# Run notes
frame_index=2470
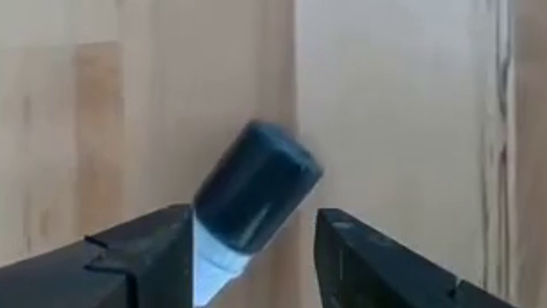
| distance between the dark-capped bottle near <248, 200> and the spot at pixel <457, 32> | 5.6 cm. |
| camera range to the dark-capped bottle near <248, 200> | 12.2 cm. |
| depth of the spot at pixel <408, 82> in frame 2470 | 12.6 cm. |
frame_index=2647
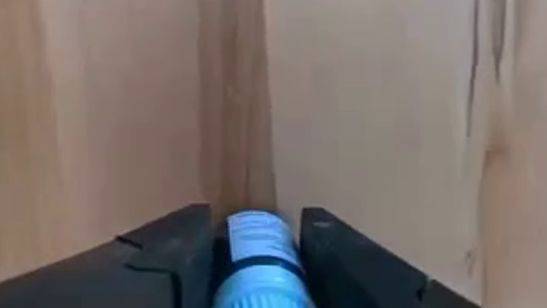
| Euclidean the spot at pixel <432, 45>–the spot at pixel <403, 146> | 1.9 cm. |
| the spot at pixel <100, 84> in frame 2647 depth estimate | 11.0 cm. |
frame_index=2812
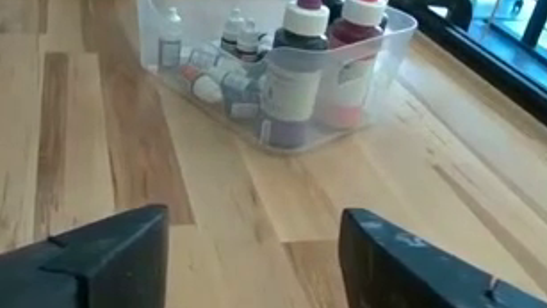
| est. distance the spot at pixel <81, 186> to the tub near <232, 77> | 14.4 cm. |
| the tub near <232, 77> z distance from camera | 41.8 cm. |
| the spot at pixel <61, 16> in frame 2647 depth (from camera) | 10.7 cm. |
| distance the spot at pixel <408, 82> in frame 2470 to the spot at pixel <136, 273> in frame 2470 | 7.7 cm. |
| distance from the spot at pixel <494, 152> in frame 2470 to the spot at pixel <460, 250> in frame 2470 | 2.1 cm. |
